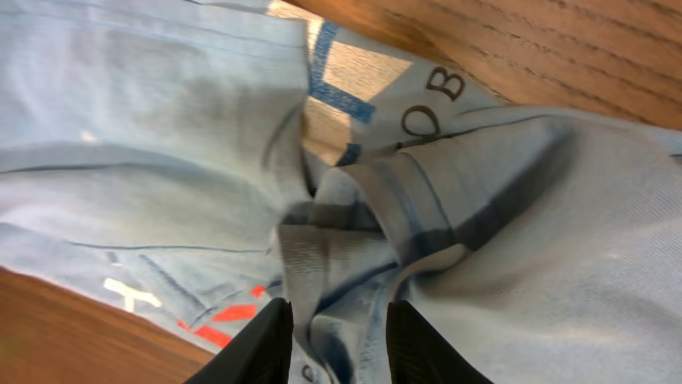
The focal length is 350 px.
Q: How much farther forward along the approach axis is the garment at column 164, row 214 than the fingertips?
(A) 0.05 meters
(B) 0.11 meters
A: A
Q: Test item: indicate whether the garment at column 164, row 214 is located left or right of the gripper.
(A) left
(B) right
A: A
